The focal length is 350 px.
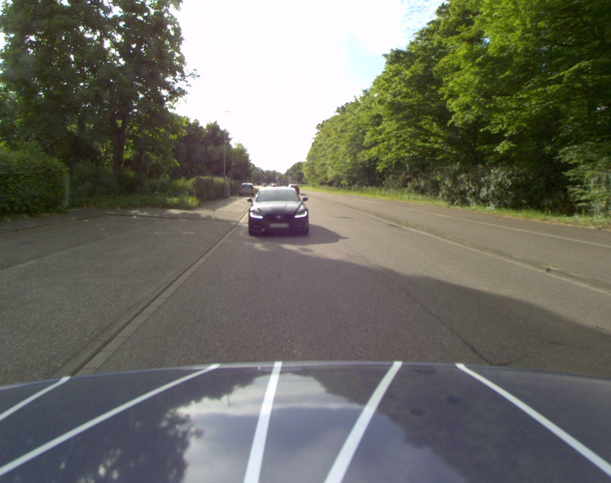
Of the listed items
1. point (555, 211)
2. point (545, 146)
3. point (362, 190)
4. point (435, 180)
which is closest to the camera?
point (555, 211)

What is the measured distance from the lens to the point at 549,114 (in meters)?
12.3

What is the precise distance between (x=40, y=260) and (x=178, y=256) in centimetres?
274

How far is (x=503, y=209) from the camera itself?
1692 centimetres

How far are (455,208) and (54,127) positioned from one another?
2151cm

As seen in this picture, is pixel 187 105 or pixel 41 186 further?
pixel 187 105

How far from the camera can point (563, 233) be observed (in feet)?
41.0

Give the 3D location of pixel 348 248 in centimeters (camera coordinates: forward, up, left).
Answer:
(1051, -16, -117)

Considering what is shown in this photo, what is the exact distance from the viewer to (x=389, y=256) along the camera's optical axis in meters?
9.50

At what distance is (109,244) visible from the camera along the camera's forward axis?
29.6ft

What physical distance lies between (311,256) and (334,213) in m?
14.1

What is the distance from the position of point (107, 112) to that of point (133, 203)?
4599mm

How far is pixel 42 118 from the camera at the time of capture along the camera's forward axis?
15.0m

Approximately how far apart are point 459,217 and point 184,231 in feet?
45.1

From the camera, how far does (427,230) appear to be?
47.0ft

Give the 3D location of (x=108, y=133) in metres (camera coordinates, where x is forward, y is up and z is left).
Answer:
(15.91, 5.19, 9.64)

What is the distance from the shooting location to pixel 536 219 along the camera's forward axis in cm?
1579

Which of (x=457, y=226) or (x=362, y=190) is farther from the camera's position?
(x=362, y=190)

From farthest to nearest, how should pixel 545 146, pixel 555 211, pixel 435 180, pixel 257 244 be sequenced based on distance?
pixel 435 180 → pixel 545 146 → pixel 555 211 → pixel 257 244

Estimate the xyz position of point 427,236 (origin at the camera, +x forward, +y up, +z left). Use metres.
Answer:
(13.05, 0.25, -4.25)

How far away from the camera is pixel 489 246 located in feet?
35.6

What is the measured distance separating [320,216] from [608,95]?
13.2m

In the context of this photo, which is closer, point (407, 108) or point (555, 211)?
point (555, 211)
